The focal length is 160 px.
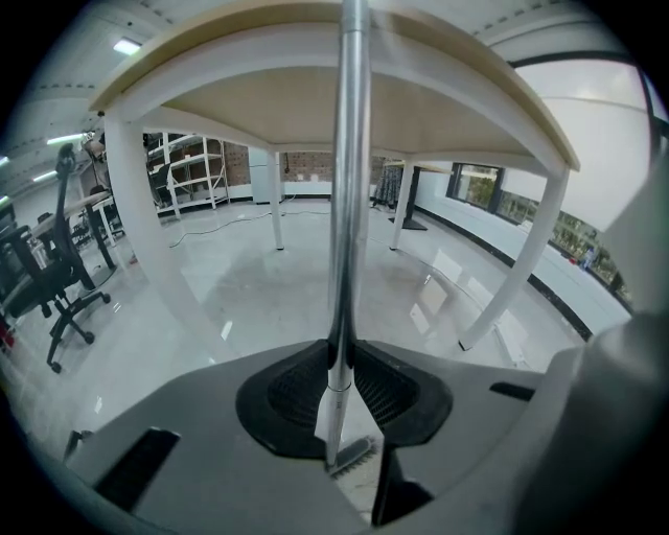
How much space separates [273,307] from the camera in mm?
664

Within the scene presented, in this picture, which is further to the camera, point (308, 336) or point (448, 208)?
point (448, 208)

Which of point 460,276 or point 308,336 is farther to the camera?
point 460,276

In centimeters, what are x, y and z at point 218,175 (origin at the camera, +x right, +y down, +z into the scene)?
(-226.9, -179.3, 234.8)

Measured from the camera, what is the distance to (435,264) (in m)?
1.054

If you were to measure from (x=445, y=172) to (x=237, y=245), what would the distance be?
208.0 centimetres

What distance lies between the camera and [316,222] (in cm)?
168.7

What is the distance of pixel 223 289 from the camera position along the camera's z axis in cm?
72.5

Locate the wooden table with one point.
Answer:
(315, 93)

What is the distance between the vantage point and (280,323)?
60.0cm

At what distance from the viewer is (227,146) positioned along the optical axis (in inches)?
85.55

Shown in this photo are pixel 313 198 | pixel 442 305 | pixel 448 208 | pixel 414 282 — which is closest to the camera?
pixel 442 305

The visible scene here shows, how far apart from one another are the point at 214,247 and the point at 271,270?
27.30 inches

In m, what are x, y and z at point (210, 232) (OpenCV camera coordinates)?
(-1.348, -0.382, 1.396)

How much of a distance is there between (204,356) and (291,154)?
3258 millimetres

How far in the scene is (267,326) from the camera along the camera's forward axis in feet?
1.907

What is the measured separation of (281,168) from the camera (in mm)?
2433

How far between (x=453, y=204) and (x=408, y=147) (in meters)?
1.763
